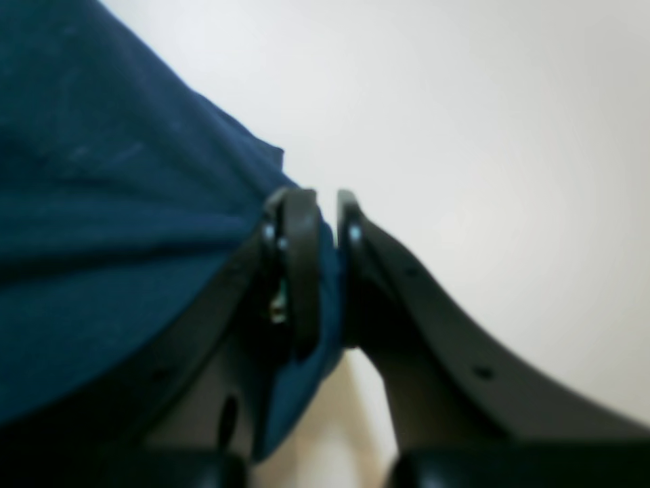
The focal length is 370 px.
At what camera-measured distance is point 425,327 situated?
0.066 m

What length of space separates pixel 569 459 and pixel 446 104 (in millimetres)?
176

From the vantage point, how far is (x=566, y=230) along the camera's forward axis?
7.81 inches

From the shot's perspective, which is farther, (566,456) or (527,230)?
(527,230)

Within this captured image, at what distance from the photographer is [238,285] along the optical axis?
8.2 centimetres

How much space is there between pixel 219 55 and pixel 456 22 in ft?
0.389

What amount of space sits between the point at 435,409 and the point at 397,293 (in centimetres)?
2.2

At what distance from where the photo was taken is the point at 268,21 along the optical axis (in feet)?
0.540

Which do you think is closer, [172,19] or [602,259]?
[172,19]

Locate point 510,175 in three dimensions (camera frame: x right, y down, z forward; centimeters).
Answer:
(9.6, -3.5, 19.1)

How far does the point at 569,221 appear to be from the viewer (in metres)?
0.199

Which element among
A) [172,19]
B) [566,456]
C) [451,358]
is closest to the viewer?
[566,456]

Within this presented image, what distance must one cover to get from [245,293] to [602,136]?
224 mm

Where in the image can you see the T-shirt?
(61, 203)

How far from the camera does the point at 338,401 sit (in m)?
0.168

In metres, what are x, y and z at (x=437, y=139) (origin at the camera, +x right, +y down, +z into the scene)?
(0.055, -0.051, 0.182)

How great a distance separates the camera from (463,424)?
0.056 meters

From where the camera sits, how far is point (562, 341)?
196mm
